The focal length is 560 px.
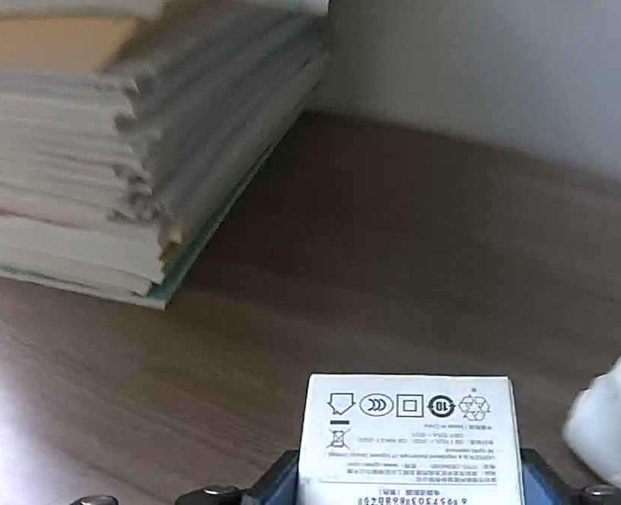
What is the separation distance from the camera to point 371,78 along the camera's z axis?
0.48 meters

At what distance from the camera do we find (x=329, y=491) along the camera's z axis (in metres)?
0.13

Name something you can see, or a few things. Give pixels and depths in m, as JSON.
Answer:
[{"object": "wooden desk", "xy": [399, 243], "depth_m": 0.340}, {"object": "white adapter box", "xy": [411, 485], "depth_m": 0.125}]

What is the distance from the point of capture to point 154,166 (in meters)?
0.24

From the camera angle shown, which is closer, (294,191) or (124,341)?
(124,341)

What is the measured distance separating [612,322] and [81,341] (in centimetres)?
29.2

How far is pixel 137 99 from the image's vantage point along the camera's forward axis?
0.724 feet

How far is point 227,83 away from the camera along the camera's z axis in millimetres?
296

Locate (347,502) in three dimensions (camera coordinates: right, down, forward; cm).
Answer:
(0.7, 5.9, 12.5)

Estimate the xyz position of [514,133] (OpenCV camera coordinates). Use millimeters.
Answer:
(169, -106, 453)

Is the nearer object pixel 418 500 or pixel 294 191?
pixel 418 500

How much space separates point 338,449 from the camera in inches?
5.33

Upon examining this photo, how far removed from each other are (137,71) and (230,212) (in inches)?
6.39

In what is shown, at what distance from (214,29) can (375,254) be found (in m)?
0.16

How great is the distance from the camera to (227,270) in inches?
12.59

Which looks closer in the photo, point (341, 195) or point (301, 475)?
point (301, 475)

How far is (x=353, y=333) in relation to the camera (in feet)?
0.92

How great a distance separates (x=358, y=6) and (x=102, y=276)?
1.009 feet
